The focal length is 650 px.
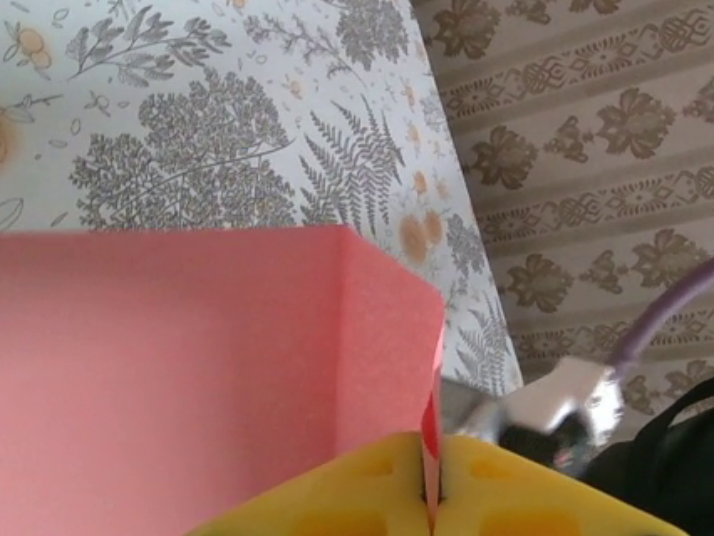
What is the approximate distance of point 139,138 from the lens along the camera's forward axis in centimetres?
31.4

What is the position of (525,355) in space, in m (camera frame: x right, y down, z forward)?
(0.190, 0.099, 0.728)

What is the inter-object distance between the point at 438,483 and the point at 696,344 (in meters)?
0.644

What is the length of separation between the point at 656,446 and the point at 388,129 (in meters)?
0.338

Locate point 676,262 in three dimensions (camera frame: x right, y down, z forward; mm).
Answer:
(313, -5, 614)

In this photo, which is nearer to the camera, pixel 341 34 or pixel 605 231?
pixel 341 34

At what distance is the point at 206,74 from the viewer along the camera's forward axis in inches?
14.06

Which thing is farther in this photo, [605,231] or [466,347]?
[605,231]

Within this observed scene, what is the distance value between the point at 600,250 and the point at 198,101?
452 millimetres

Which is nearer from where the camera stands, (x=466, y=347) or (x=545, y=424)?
(x=545, y=424)

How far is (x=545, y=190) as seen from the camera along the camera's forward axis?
2.155ft

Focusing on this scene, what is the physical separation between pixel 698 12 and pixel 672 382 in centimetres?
36.3

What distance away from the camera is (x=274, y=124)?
399mm

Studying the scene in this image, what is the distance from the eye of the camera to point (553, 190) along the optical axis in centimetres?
65.3

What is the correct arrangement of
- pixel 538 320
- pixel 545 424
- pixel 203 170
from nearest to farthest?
pixel 545 424 → pixel 203 170 → pixel 538 320

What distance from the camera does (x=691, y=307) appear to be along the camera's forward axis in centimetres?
61.7

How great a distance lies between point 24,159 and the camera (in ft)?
0.872

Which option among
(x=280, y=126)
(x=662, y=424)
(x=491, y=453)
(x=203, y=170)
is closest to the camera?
(x=491, y=453)

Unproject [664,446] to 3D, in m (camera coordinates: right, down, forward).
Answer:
(0.115, 0.067, 0.238)

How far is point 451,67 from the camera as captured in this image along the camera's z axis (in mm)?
666

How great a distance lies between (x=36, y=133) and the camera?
0.272 m

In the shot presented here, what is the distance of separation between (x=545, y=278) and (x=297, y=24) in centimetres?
39.0

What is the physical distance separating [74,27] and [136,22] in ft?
0.122
